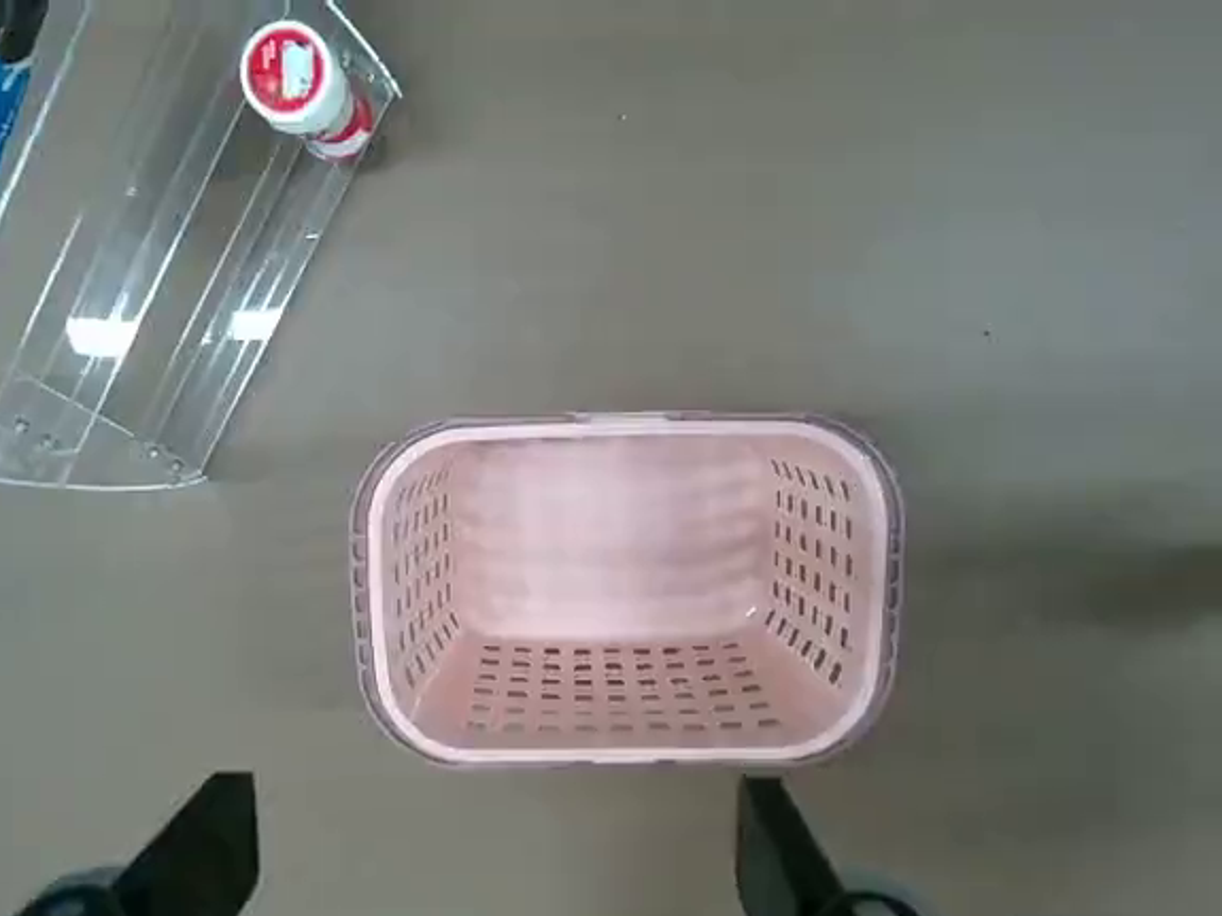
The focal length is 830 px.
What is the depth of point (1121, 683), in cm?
63.9
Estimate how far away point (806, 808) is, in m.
0.66
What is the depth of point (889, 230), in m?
0.58
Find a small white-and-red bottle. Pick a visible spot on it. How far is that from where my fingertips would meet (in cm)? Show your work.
Where the fingertips would meet: at (501, 789), depth ≈ 15.6 cm
Small white-and-red bottle: at (302, 88), depth ≈ 46.3 cm
Ahead = object depth - fingertip depth = 46.3 - 15.6 = 30.7 cm
Right of the fingertips ≈ -12.9 cm
Down from the fingertips ≈ -29.6 cm
Total distance = sqrt(ahead^2 + right^2 + down^2) = sqrt(30.7^2 + (-12.9)^2 + (-29.6)^2) = 44.6 cm
